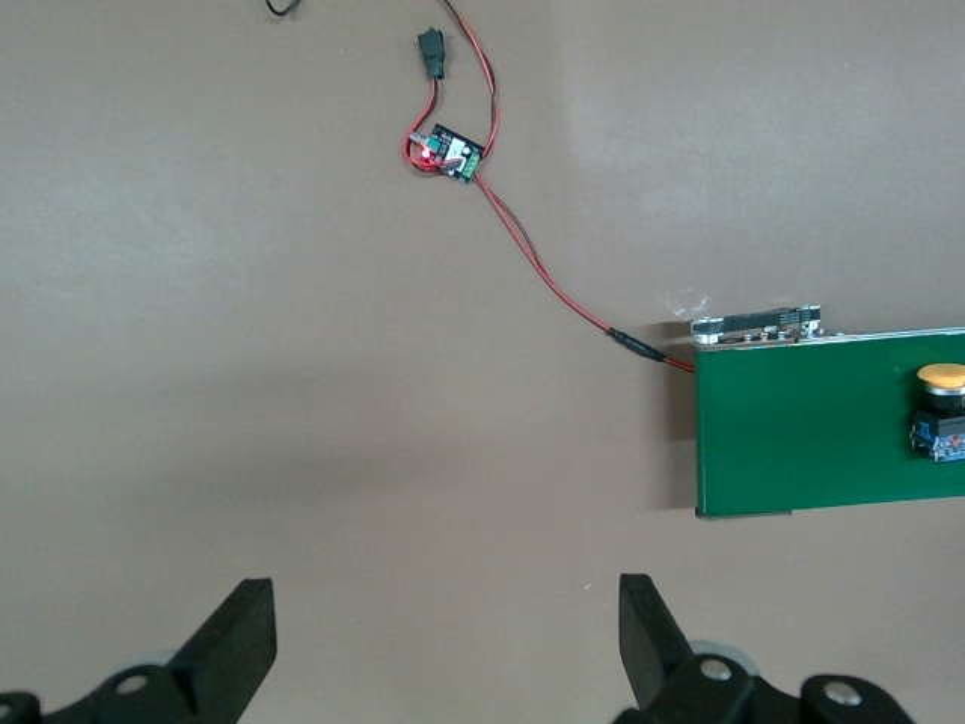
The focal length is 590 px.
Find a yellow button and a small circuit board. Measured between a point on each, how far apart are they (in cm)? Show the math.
Yellow button: pixel (940, 376), depth ≈ 47.7 cm
Small circuit board: pixel (457, 154), depth ≈ 51.7 cm
Difference across the image ≈ 44.5 cm
Depth difference = 51.7 - 47.7 = 4.0 cm
Distance = √(difference across the image² + depth difference²) = √(44.5² + 4.0²) = 44.7 cm
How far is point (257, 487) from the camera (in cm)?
58.5
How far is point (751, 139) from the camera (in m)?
0.523
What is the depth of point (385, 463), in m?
0.580
